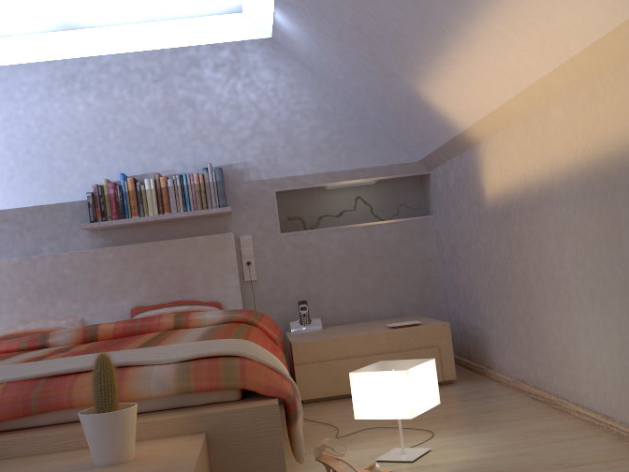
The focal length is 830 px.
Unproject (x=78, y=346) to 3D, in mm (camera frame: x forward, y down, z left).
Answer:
(3696, 498, 1060)

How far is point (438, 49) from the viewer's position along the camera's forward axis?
358cm

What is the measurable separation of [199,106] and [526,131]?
2459 mm

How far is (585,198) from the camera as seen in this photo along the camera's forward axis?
299 cm

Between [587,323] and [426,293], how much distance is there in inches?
91.1

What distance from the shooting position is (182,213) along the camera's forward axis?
5.07 metres

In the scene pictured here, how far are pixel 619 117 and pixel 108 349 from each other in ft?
6.61

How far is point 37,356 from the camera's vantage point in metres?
3.42

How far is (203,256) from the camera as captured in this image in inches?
204

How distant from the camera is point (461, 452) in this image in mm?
2919

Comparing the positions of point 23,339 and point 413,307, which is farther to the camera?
point 413,307

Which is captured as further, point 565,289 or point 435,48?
point 435,48

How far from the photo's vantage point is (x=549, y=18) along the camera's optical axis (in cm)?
270

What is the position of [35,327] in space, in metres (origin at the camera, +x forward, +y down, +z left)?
(5.02, 0.56, 1.70)

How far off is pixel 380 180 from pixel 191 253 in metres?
1.37

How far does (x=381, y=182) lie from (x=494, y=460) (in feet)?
10.3

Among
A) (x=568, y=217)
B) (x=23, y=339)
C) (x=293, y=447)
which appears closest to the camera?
(x=293, y=447)

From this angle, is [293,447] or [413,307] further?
[413,307]

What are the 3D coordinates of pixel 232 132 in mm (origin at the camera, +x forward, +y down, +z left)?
(5344, -659, 524)

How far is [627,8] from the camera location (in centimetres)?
236

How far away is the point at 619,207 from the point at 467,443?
1015 millimetres

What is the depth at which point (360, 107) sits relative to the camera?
208 inches

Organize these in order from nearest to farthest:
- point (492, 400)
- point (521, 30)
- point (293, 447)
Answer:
point (293, 447) → point (521, 30) → point (492, 400)
